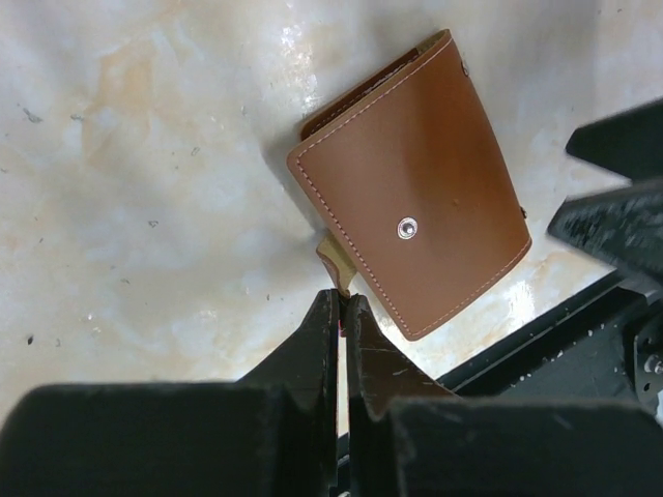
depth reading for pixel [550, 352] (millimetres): 265
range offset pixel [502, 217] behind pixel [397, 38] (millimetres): 26
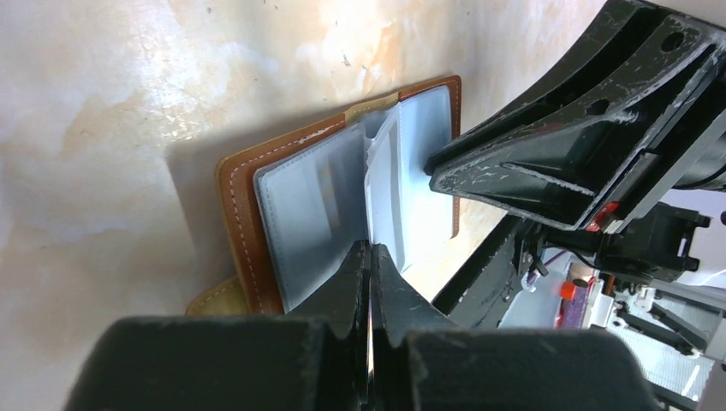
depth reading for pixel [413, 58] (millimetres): 178
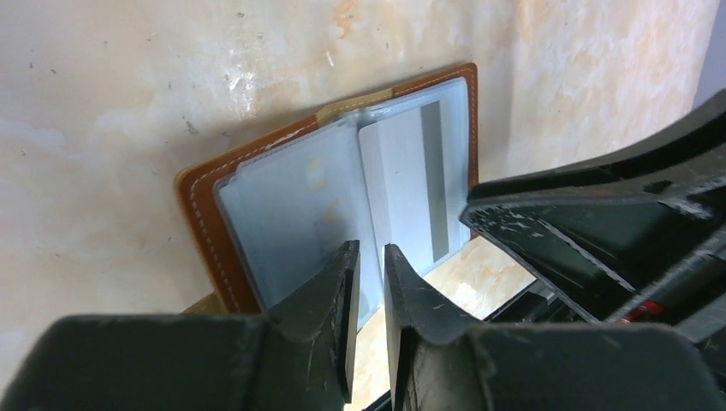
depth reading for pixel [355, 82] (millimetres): 153
